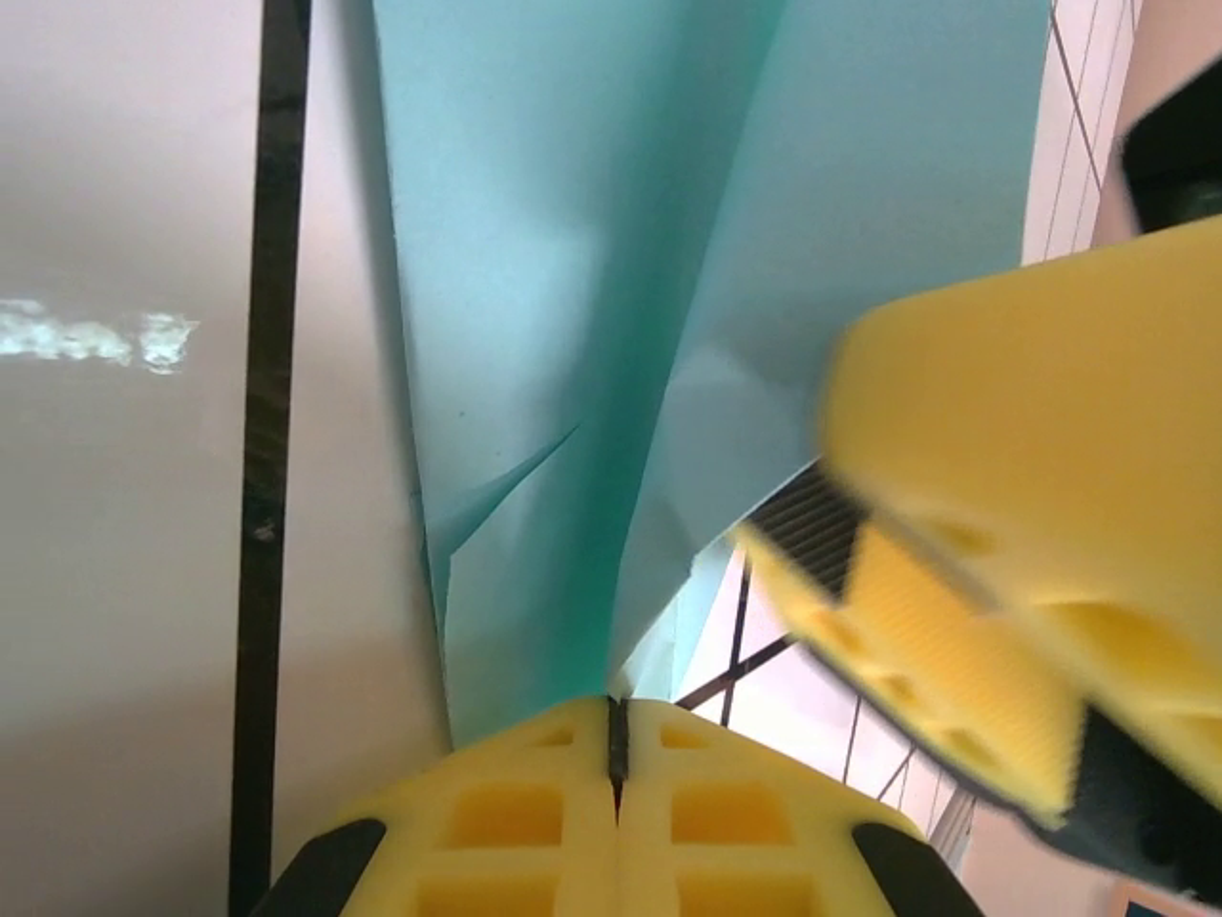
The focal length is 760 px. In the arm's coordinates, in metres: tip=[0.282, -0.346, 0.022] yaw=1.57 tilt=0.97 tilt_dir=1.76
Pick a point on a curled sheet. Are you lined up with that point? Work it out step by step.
Curled sheet: at (655, 195)
Going straight down, the gripper lands at: (547, 706)
Offset right in the picture ≈ 0.024 m
Offset up in the picture ≈ 0.065 m
Picture right, in the arm's axes = (cos(yaw), sin(yaw)) = (cos(1.57), sin(1.57)) = (0.001, 1.000)
Picture up, in the arm's axes = (-sin(yaw), cos(yaw)) = (-1.000, 0.001)
Move = offset right × picture right + offset up × picture up = 0.024 × (0.001, 1.000) + 0.065 × (-1.000, 0.001) = (-0.065, 0.024) m
Goal = tip + move = (0.282, -0.346) + (-0.065, 0.024) = (0.217, -0.322) m
Distance to move = √((-0.065)² + 0.024²) = 0.069 m
Lined up (within 0.02 m)? 0.069 ≥ 0.02, so no
